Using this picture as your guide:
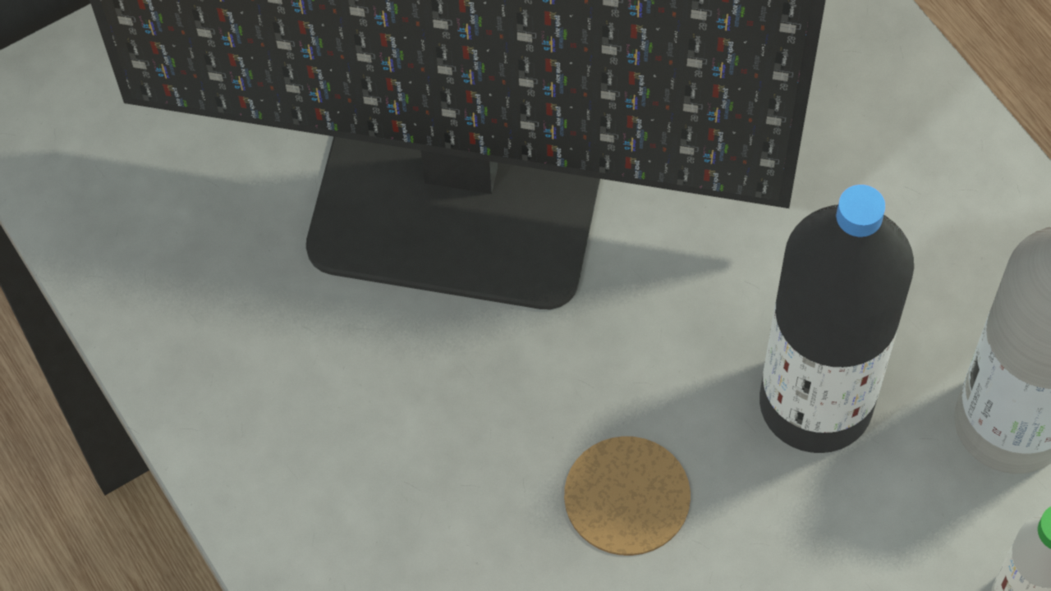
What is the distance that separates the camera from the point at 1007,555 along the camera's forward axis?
163.6 cm

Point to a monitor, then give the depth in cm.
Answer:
(486,116), 171.8 cm

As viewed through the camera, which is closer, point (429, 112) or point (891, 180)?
point (429, 112)

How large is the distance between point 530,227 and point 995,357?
15.87 inches

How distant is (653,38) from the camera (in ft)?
5.18

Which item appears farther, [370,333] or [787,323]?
[370,333]

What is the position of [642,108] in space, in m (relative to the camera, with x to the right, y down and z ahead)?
(0.085, -0.135, 1.665)

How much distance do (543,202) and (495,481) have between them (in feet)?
0.78

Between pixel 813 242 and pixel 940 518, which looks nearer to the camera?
pixel 813 242

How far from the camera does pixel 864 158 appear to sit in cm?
186.4

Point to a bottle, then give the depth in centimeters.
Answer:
(835,322), 155.0 centimeters

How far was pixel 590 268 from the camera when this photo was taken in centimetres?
182.4

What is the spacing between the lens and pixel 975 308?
1802mm

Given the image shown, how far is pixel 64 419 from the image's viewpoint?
110.05 inches

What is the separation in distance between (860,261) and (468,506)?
389 mm

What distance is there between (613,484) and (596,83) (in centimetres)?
30.9

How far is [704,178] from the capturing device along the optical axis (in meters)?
1.74

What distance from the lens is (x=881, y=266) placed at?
1523 millimetres

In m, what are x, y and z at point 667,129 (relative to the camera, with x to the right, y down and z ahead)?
(0.104, -0.122, 1.684)
